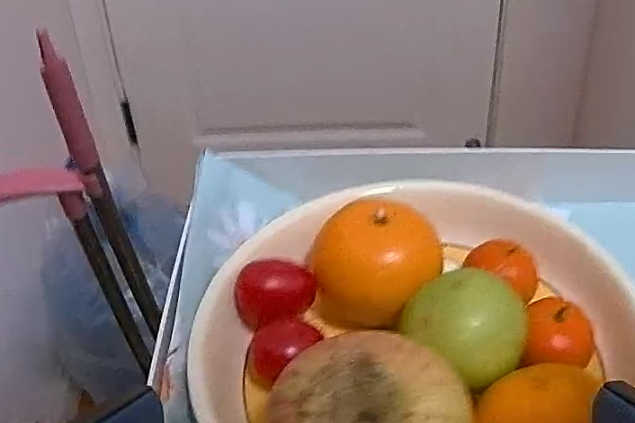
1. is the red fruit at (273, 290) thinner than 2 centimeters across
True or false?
False
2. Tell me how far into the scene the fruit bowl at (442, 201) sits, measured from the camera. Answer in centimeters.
34.6 centimeters
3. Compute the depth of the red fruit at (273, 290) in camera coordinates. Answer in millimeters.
290 millimeters
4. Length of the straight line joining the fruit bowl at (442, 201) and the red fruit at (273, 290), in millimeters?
105 millimeters
